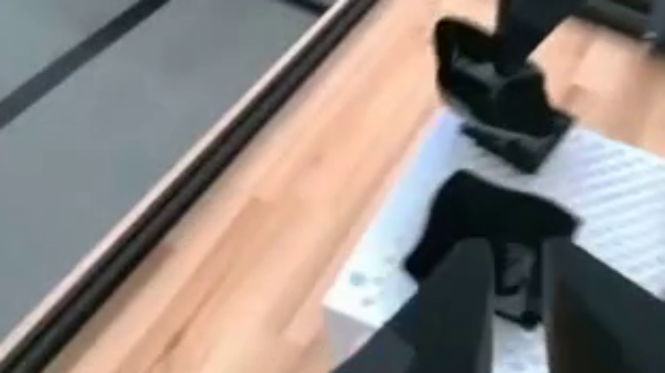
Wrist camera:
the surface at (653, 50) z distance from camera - 76.6 cm
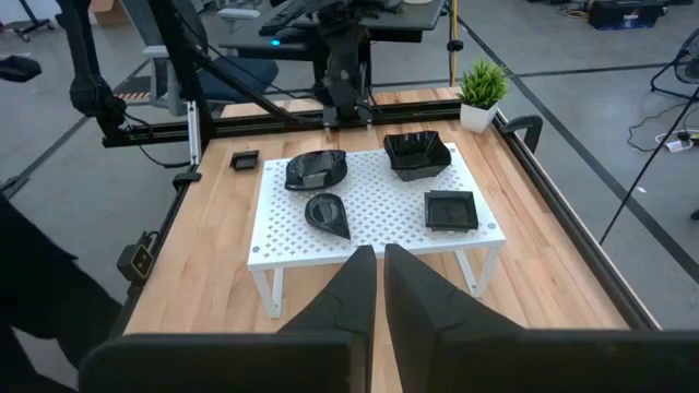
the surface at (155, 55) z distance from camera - 155.6 cm
